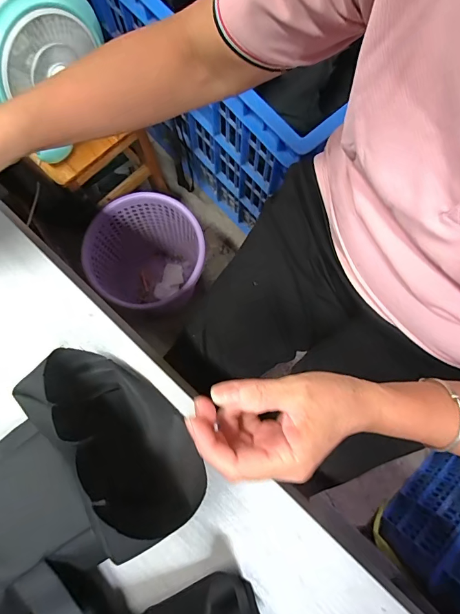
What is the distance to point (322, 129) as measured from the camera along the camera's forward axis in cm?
55.9

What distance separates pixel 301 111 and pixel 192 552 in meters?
0.666

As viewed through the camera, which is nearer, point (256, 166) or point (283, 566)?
point (283, 566)

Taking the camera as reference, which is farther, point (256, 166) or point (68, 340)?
point (256, 166)

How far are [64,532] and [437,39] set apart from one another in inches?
15.66

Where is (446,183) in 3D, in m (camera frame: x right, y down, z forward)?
(0.148, -0.085, 0.260)

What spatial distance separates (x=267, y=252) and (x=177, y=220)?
1.672 ft

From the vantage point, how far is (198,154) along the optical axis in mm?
943

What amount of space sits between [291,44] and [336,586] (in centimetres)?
44.1

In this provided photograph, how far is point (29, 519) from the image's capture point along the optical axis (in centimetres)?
27.8

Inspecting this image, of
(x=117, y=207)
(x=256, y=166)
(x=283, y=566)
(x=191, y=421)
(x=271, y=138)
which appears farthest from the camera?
(x=117, y=207)

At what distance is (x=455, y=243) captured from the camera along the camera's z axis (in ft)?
0.925

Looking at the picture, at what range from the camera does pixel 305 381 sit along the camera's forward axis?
26.6 centimetres

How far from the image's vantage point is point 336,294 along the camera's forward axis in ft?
1.481

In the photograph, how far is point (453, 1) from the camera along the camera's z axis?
19.4cm

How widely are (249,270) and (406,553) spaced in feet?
2.503

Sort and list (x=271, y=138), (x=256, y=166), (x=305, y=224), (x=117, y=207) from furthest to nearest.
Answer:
(x=117, y=207), (x=256, y=166), (x=271, y=138), (x=305, y=224)

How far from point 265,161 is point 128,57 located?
1.354 ft

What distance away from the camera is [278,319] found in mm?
475

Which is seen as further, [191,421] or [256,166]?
[256,166]

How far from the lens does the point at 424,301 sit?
35.2 centimetres

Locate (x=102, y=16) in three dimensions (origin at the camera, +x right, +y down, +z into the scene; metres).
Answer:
(-0.270, -0.615, 0.800)

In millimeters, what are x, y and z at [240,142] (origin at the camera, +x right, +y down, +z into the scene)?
(20, -313, 719)
